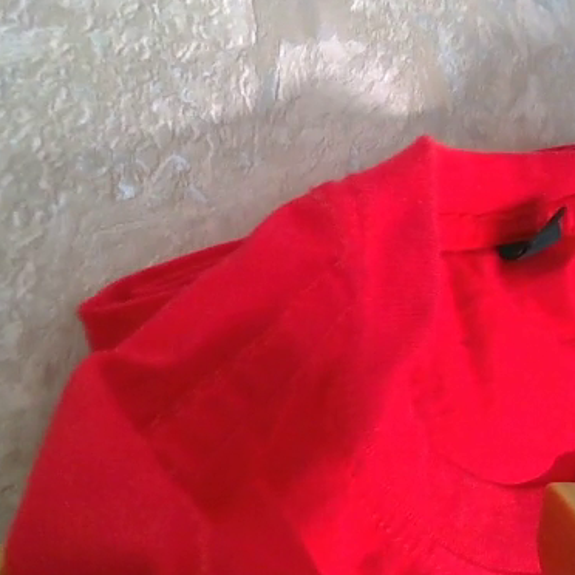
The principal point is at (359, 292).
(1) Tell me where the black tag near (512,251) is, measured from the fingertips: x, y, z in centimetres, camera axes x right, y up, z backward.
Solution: 3.7, 4.5, -5.7
